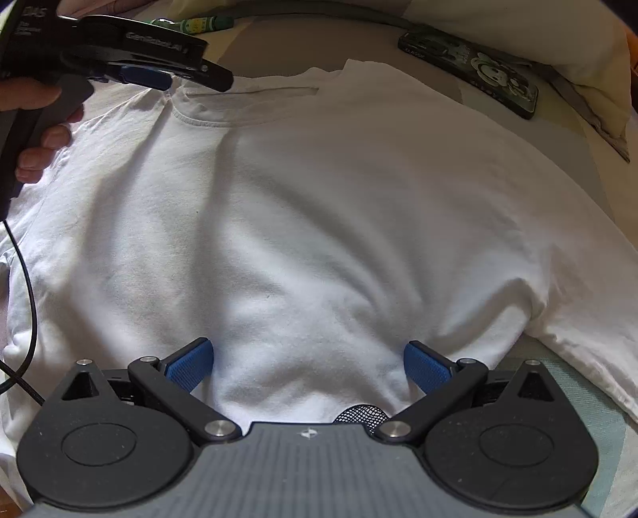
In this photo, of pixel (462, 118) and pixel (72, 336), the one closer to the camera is pixel (72, 336).
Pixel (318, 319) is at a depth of 160 mm.
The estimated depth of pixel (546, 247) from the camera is 160 mm.
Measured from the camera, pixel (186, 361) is 106 mm away.
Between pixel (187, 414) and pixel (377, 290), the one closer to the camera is pixel (187, 414).
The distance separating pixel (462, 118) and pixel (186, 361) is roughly 259 mm.
